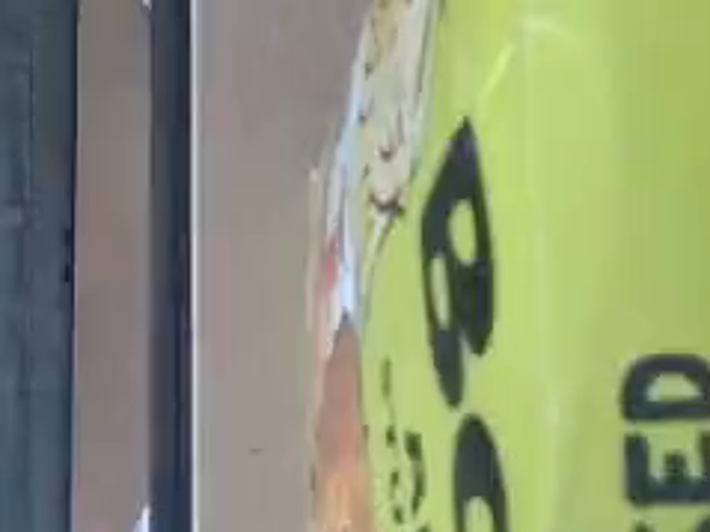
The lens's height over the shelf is 268 millimetres.
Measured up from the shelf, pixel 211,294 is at 0 millimetres.
